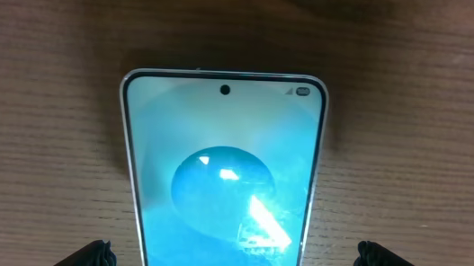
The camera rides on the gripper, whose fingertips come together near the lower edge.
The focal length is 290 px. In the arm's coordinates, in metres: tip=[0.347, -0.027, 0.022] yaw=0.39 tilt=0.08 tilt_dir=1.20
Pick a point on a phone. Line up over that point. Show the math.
Phone: pixel (232, 261)
Spot straight below the gripper: (235, 216)
Offset right in the picture ≈ -0.001 m
Offset up in the picture ≈ -0.024 m
Picture right, in the arm's axes = (cos(yaw), sin(yaw)) = (cos(0.39), sin(0.39)) = (0.925, 0.380)
Picture up, in the arm's axes = (-sin(yaw), cos(yaw)) = (-0.380, 0.925)
Move = offset right × picture right + offset up × picture up = -0.001 × (0.925, 0.380) + (-0.024) × (-0.380, 0.925) = (0.008, -0.023) m
New position = tip + move = (0.347, -0.027) + (0.008, -0.023) = (0.355, -0.050) m
Length of the move = √(0.008² + (-0.023)²) = 0.024 m
Lined up before the move (within 0.02 m)? 0.024 ≥ 0.02, so no
